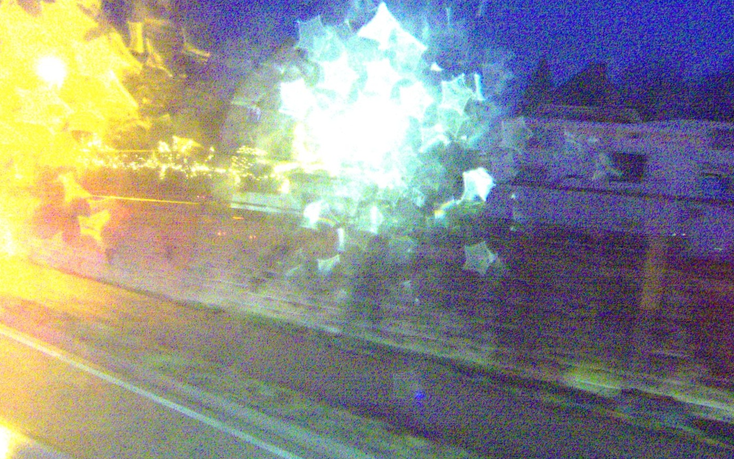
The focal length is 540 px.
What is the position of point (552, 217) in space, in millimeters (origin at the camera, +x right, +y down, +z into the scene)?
(3714, -224, 10640)

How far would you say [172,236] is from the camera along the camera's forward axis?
10625 millimetres

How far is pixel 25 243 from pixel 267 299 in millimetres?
8172

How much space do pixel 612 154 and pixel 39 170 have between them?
13.9 meters

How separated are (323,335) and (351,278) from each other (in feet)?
3.44

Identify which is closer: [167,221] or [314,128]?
[167,221]

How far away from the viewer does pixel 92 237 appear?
40.4ft

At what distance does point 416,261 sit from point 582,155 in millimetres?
4260

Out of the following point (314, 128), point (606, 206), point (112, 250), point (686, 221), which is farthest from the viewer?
point (314, 128)

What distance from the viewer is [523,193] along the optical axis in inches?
429

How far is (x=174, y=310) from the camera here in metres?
9.91

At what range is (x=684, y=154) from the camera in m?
10.1

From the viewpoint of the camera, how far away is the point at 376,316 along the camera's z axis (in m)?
9.07

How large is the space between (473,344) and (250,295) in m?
4.03

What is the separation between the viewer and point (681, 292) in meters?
7.91

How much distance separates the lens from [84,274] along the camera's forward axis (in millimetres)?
12180

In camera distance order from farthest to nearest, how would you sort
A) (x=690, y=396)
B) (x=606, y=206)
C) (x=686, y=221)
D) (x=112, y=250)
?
(x=112, y=250)
(x=606, y=206)
(x=686, y=221)
(x=690, y=396)

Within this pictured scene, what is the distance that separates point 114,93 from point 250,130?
59.3 ft

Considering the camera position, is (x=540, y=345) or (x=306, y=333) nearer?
(x=540, y=345)

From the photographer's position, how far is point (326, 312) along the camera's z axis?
30.5ft

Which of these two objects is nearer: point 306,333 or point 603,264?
point 603,264

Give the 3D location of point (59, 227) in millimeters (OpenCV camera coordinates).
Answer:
(-7242, -27, 13218)

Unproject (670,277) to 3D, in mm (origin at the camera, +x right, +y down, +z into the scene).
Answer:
(4626, 697, 7970)
